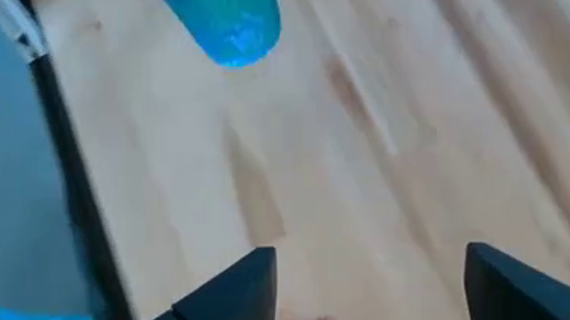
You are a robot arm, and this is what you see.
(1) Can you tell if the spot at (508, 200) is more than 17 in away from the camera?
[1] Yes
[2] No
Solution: 2
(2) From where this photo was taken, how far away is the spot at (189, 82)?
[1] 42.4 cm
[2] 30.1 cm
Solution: 1
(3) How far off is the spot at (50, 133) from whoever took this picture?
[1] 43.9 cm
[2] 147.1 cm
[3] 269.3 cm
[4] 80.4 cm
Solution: 1
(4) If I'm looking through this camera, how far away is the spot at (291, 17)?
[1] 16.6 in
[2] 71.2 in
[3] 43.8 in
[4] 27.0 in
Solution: 1
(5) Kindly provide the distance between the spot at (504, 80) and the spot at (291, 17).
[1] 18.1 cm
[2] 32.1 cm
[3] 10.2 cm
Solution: 1
